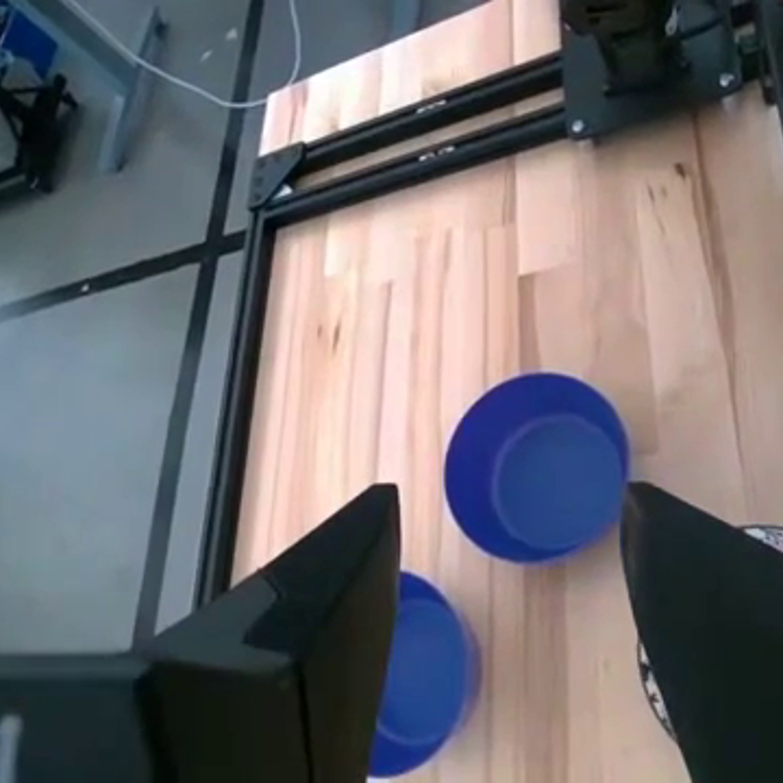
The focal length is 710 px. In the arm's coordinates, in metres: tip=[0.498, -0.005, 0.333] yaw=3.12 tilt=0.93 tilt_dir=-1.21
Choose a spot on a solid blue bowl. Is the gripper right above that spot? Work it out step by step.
Solid blue bowl: pixel (433, 662)
Where the gripper would land: (752, 699)
Offset right in the image ≈ -0.191 m
Offset up in the image ≈ 0.030 m
Image right, in the arm's axes = (cos(yaw), sin(yaw)) = (cos(3.12), sin(3.12)) = (-1.000, 0.022)
Image up, in the arm's axes = (-sin(yaw), cos(yaw)) = (-0.022, -1.000)
Move = offset right * image right + offset up * image up = -0.191 * (-1.000, 0.022) + 0.030 * (-0.022, -1.000) = (0.190, -0.034) m
New position = tip + move = (0.498, -0.005) + (0.190, -0.034) = (0.688, -0.039) m
Length of the move = sqrt(0.190^2 + (-0.034)^2) = 0.193 m
Lined up (within 0.02 m)? 0.193 >= 0.02, so no
